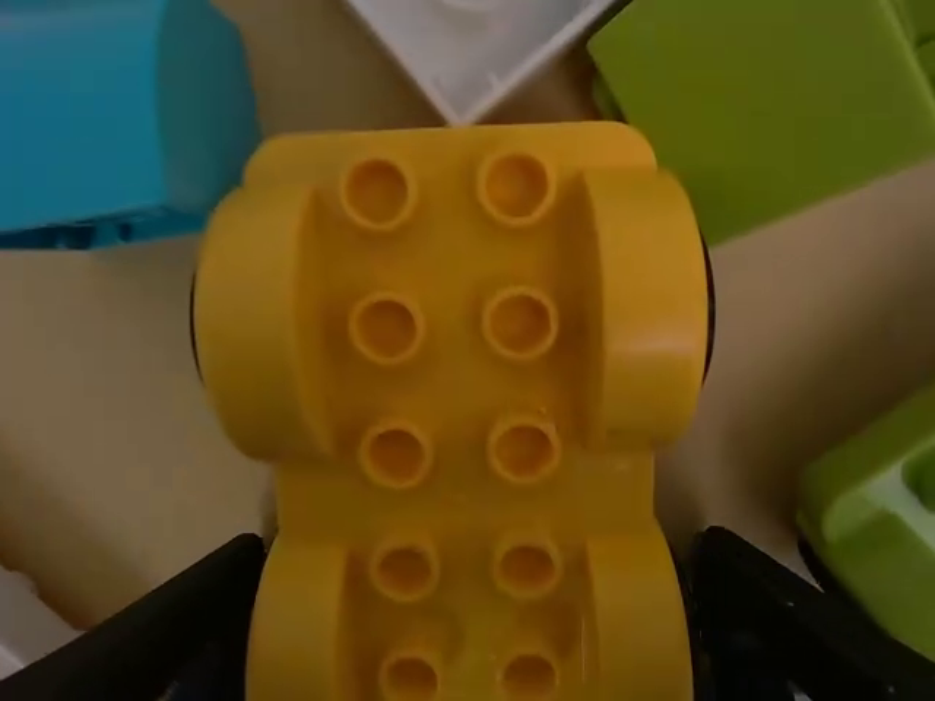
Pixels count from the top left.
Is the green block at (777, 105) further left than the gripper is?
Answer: No
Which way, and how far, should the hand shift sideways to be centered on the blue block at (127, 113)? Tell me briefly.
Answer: Estimate: 1.6 inches left.
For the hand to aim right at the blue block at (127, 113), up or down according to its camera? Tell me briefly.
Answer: It's up.
